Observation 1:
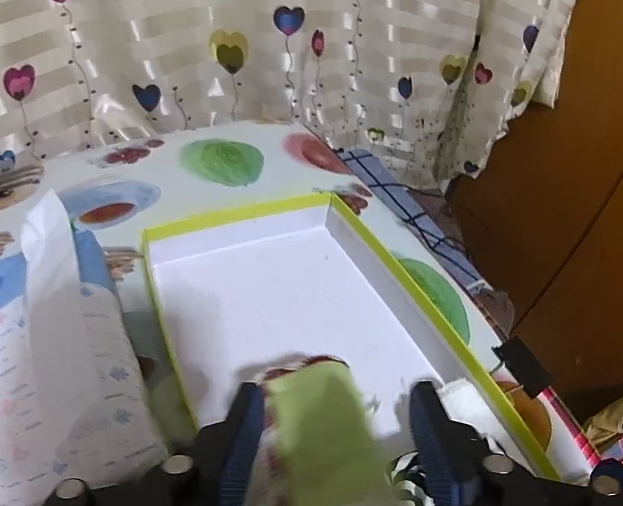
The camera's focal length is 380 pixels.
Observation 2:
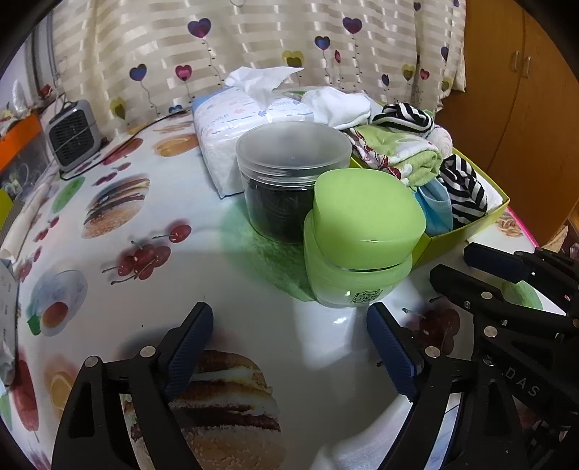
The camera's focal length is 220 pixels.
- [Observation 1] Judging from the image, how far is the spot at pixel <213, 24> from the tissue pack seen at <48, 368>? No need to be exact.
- 52 centimetres or so.
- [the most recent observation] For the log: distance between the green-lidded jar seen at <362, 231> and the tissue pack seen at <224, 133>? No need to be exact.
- It comes to 11 centimetres.
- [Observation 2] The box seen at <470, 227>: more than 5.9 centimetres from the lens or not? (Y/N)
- Y
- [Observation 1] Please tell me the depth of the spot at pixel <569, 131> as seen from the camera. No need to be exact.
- Roughly 68 centimetres from the viewpoint.
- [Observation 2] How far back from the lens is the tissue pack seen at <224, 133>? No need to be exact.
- The tissue pack seen at <224, 133> sits about 13 centimetres away.
